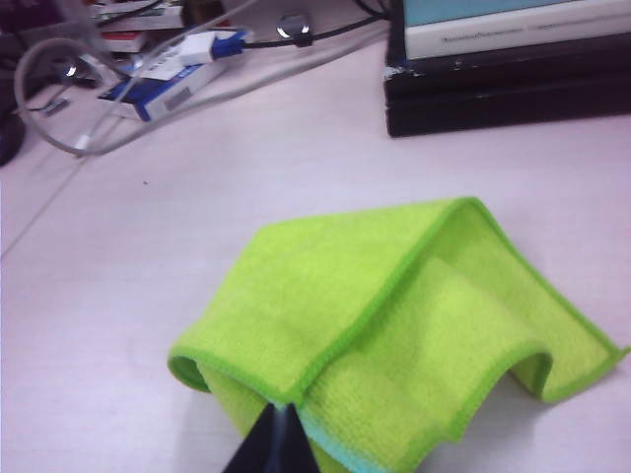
In the comparison between the surface at [405, 183] and the surface at [151, 64], the closer to the camera is the surface at [405, 183].
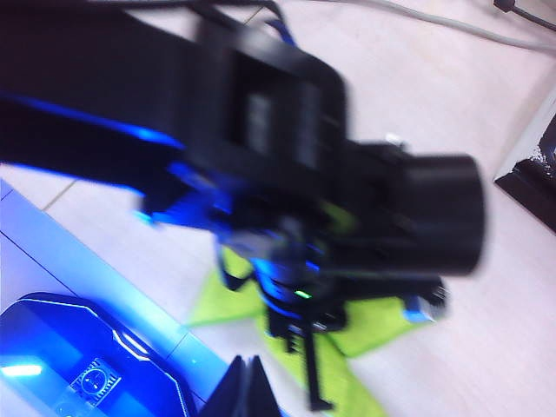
In the comparison between the surface at [337, 257] and the surface at [110, 225], the closer to the camera is the surface at [337, 257].
